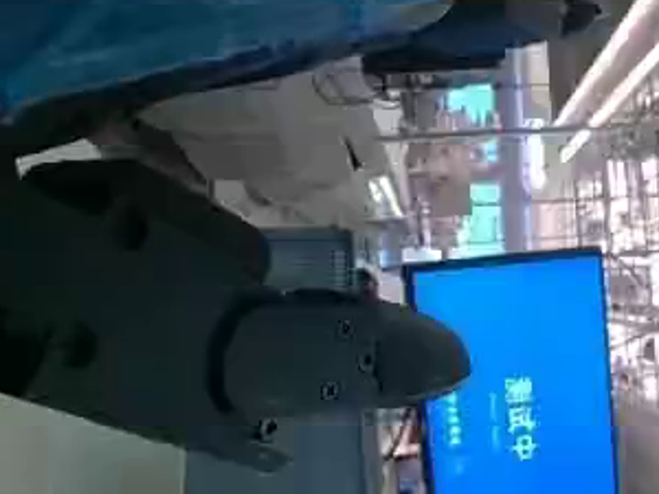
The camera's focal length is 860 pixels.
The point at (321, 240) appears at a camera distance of one hundred twenty centimetres.
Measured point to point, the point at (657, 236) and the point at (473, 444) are four hundred seventy-three centimetres apart.
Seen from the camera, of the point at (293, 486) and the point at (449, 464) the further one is the point at (449, 464).
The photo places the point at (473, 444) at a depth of one hundred forty-eight centimetres.
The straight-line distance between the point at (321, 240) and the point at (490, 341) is forty-six centimetres.
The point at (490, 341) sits one hundred fifty centimetres from the camera.
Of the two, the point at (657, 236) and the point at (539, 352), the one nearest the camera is the point at (539, 352).
